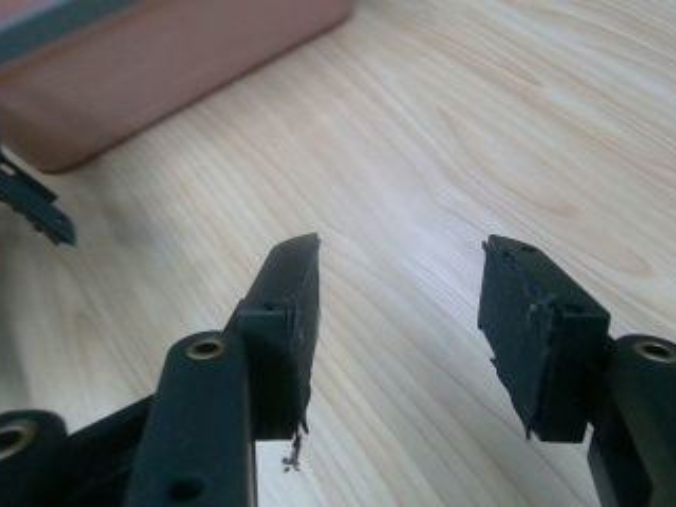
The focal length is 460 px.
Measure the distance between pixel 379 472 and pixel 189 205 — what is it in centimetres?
17.2

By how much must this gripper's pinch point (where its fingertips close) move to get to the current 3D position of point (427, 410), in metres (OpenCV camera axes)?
(0.023, 0.058, 0.074)

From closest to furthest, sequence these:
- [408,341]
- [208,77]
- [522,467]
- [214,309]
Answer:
[522,467], [408,341], [214,309], [208,77]

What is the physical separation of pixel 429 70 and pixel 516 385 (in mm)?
251

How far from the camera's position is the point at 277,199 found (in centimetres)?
25.5

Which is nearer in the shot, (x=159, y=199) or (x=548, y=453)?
(x=548, y=453)

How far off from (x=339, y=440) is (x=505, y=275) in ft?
0.41

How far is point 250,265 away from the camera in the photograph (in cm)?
23.5

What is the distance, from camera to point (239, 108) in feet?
0.97

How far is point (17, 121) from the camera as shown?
0.25 meters

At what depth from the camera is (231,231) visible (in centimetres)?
24.8

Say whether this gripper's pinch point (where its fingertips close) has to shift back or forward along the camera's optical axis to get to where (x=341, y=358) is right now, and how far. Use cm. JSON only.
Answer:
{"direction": "forward", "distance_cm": 9.1}

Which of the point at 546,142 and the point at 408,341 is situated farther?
the point at 546,142

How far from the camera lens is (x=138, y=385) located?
0.695ft

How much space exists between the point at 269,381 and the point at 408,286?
14.6 centimetres

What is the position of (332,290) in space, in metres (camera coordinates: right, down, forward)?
(-0.002, 0.018, 0.221)

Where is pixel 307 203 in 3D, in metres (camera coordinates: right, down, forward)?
(-0.016, -0.027, 0.250)

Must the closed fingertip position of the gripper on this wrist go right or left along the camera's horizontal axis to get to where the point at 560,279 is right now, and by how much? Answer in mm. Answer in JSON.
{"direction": "right", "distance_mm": 27}

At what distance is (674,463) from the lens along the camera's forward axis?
48 millimetres

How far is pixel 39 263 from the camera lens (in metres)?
0.26

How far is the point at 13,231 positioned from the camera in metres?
0.27

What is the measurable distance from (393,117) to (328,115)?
4.0 cm

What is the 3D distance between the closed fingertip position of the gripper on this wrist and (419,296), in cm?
10.4

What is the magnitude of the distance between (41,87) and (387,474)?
25.3cm

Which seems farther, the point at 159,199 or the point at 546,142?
the point at 159,199

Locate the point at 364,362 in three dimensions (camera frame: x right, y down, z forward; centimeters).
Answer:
(1.2, 4.8, 20.1)

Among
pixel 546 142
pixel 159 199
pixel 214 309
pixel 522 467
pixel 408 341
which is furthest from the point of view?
pixel 159 199
